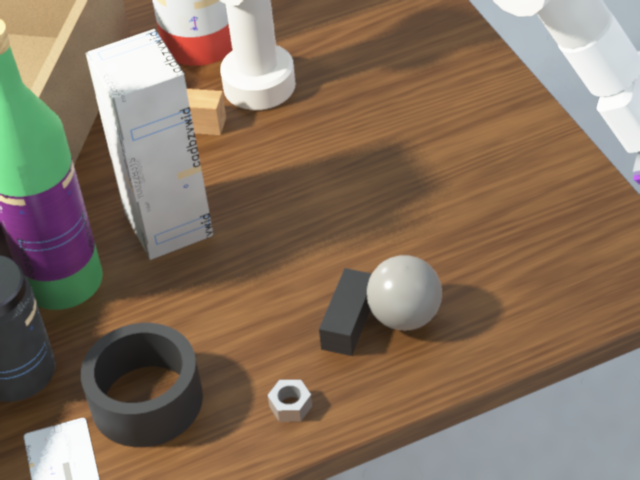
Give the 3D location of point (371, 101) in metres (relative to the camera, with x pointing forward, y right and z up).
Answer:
(1.508, 0.054, 0.145)

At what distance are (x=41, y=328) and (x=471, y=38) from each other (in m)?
0.60

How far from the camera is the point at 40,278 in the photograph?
1.31m

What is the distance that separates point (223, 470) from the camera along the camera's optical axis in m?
1.21

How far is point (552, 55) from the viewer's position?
109.63 inches

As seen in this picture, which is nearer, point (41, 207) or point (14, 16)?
point (41, 207)

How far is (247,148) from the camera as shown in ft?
4.83

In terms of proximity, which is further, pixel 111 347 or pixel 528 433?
pixel 528 433

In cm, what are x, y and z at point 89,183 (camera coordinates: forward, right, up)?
(145.4, -23.3, 5.7)

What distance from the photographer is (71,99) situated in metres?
1.45

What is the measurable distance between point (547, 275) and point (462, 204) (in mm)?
120

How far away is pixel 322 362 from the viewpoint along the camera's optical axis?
1276mm

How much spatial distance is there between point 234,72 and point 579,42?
525 mm

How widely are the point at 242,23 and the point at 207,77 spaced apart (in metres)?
0.12

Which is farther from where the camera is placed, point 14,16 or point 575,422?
point 575,422

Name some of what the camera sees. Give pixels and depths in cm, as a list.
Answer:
- nut (286, 392): 124.7 cm
- ball (404, 292): 124.8 cm

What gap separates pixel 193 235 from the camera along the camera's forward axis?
1379 millimetres

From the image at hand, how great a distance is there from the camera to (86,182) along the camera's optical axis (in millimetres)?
1456
